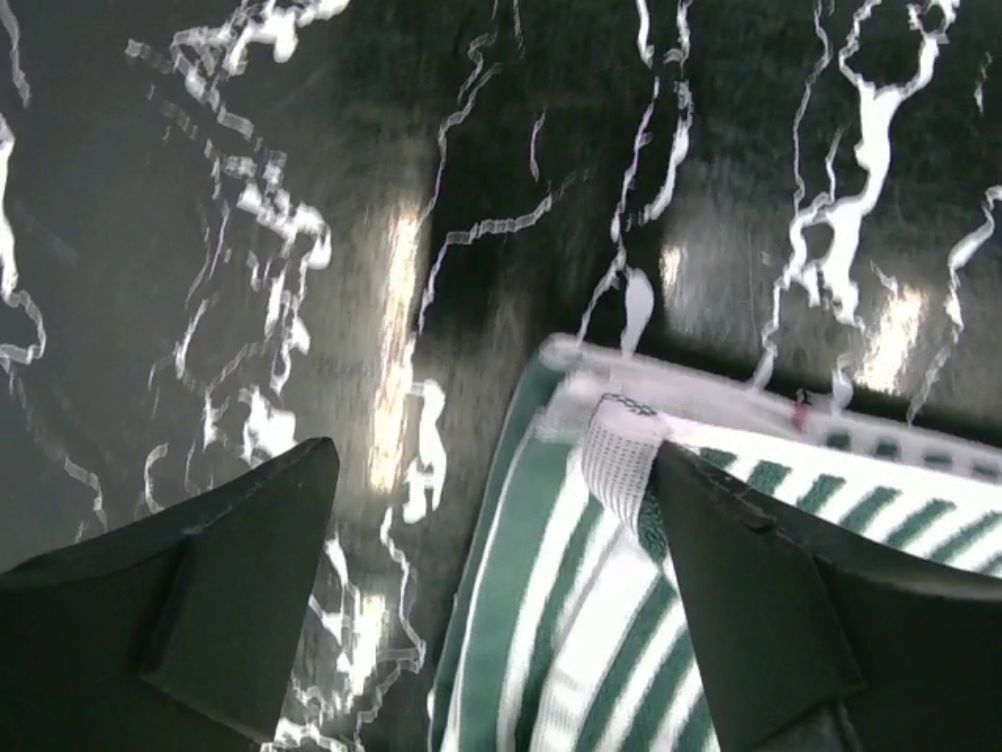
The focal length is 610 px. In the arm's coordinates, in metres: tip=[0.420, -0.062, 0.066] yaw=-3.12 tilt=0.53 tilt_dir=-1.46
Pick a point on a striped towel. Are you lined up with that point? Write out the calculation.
Striped towel: at (569, 649)
Going straight down, the gripper lands at: (505, 390)
Error right in the image ≈ 0.025 m
Error up in the image ≈ -0.088 m
Image right, in the arm's axes = (cos(yaw), sin(yaw)) = (cos(-3.12), sin(-3.12)) = (-1.000, -0.022)
Image up, in the arm's axes = (-sin(yaw), cos(yaw)) = (0.022, -1.000)
Move = error right × image right + error up × image up = 0.025 × (-1.000, -0.022) + (-0.088) × (0.022, -1.000) = (-0.027, 0.087) m
Goal = tip + move = (0.420, -0.062) + (-0.027, 0.087) = (0.393, 0.025) m
Length of the move = √((-0.027)² + 0.087²) = 0.091 m
Lined up (within 0.02 m)? 0.091 ≥ 0.02, so no
